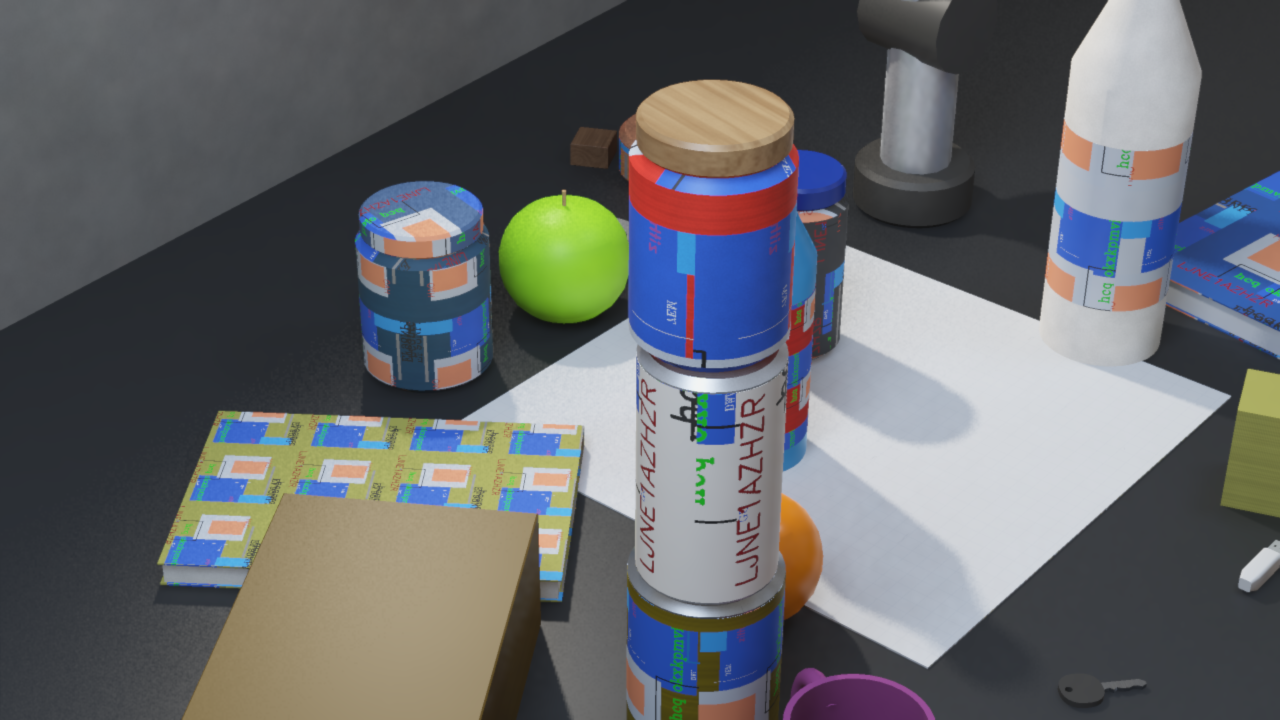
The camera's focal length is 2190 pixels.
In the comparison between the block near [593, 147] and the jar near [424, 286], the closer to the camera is the jar.
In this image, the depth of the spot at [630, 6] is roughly 1.84 m.
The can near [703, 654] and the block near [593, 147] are 0.65 m apart.
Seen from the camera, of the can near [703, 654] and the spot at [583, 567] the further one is the spot at [583, 567].
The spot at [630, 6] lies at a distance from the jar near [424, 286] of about 0.62 m.
